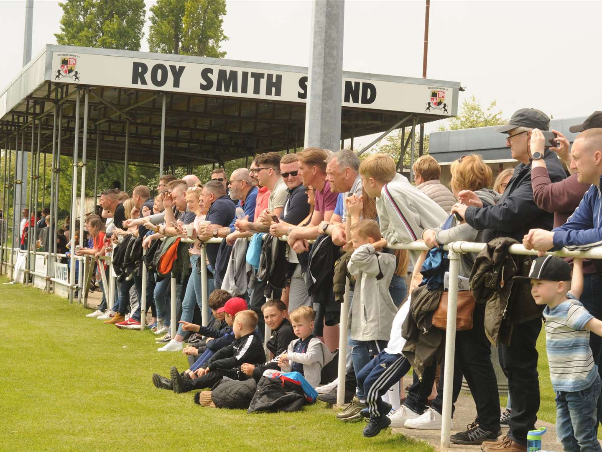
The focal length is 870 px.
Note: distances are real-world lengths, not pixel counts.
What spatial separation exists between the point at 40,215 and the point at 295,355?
80.0ft

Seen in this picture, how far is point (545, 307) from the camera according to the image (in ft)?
14.7

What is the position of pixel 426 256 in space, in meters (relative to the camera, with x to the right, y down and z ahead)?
(0.84, 0.20, 5.79)

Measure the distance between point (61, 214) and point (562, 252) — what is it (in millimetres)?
48466

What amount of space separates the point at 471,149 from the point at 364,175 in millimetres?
14586

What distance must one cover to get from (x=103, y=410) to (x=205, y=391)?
869mm

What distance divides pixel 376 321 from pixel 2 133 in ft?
74.6

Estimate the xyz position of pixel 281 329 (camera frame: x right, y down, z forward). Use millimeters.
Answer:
(-172, 898, 7597)

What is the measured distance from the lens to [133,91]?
54.0ft

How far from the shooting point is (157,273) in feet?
38.2

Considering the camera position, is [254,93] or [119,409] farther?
[254,93]

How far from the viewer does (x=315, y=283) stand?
7094 mm

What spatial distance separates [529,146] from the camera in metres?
5.20

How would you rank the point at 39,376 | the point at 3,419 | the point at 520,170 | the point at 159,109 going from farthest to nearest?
the point at 159,109 > the point at 39,376 > the point at 3,419 > the point at 520,170

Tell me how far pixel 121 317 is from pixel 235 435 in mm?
7849

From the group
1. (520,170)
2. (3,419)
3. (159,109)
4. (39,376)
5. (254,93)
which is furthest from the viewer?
(159,109)

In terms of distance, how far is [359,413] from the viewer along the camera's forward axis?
20.2ft

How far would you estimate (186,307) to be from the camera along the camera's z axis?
34.1 feet

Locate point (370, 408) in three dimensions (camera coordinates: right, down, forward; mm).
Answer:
(451, 1179, 5628)

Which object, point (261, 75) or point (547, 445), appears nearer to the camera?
point (547, 445)

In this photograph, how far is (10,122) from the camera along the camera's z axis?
23.9 metres

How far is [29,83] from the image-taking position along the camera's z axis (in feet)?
53.7

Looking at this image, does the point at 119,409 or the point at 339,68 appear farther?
the point at 339,68
